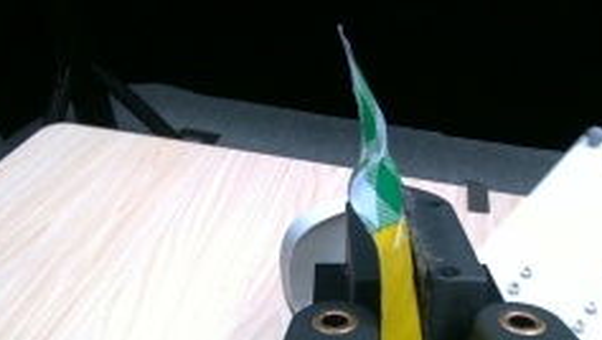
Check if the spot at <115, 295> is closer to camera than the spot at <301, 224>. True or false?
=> False
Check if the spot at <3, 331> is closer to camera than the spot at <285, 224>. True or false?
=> True
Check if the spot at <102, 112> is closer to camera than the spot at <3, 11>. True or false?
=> False
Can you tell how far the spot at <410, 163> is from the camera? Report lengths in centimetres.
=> 170.7 cm
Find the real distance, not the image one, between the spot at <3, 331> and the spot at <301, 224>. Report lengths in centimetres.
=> 30.4 cm
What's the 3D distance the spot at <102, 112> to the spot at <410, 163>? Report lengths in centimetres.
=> 94.8 cm
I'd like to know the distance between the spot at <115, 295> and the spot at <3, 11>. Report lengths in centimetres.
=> 128.7 cm
